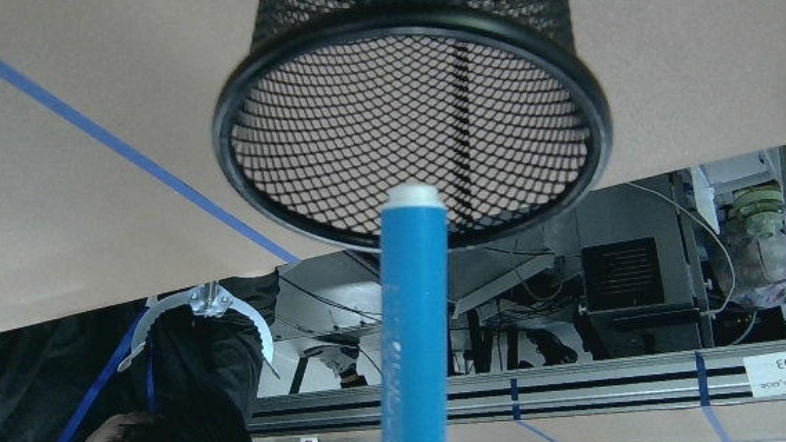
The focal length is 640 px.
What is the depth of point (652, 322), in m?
1.353
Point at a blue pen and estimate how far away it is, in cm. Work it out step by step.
Pixel: (413, 388)
Opposite edges: (381, 383), (446, 383)
Size in the image = 446 − 381 = 65 px
Real size ≈ 1.4 cm
Depth = focal length × real size / size in the image = 640 × 1.4 / 65 = 13.8 cm
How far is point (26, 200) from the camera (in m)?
0.374
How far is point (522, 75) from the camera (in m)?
0.174
